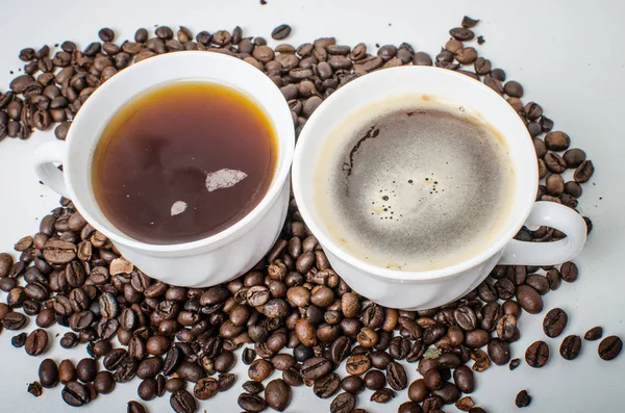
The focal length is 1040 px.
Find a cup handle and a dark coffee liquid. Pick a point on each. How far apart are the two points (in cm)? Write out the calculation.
Cup handle: pixel (548, 249), depth ≈ 37.5 cm
Dark coffee liquid: pixel (183, 162), depth ≈ 38.5 cm
Difference in the image plane ≈ 13.6 cm
Depth difference = 38.5 - 37.5 = 1.0 cm
Distance = √(difference in the image plane² + depth difference²) = √(13.6² + 1.0²) = 13.6 cm
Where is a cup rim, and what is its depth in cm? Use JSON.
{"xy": [398, 274], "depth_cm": 34.1}
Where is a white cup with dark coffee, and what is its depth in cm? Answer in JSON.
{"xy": [423, 187], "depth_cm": 36.6}
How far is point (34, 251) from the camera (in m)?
0.43
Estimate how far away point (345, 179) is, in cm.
37.2
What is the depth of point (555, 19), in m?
0.48
